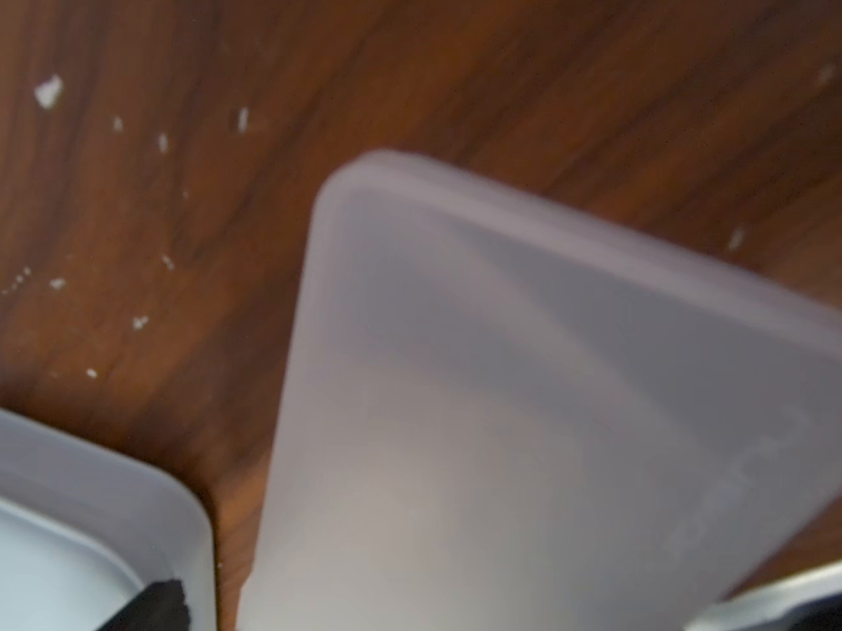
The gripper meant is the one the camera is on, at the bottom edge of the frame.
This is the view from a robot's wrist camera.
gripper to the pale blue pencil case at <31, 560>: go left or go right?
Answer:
left
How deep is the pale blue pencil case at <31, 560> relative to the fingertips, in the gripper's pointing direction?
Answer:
1.2 centimeters
